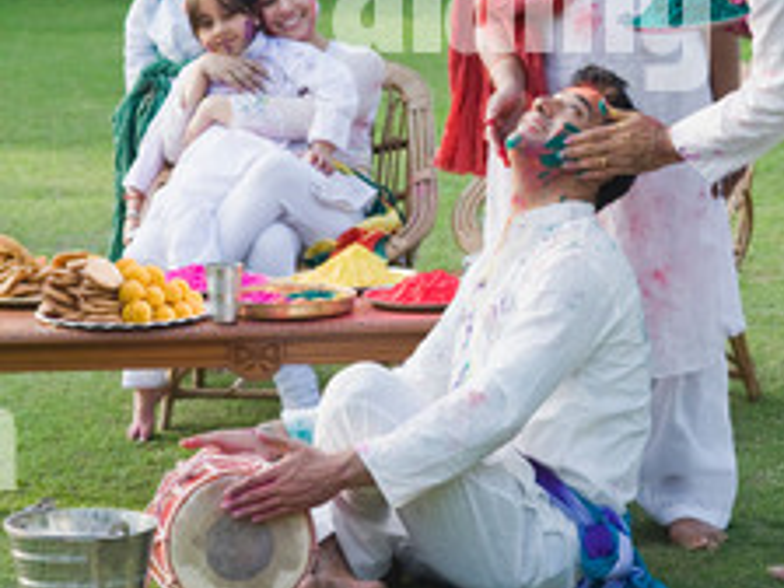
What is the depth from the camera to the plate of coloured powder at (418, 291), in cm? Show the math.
Opposite edges: (367, 294), (456, 290)
Actual size parallel to the image plane ≈ 21.6 cm
Apparent size = √((456 − 367)² + (294 − 290)²) = 89 px
Focal length ≈ 2650 px
Depth = focal length × actual size ÷ apparent size = 2650 × 21.6 ÷ 89 = 643.1 cm
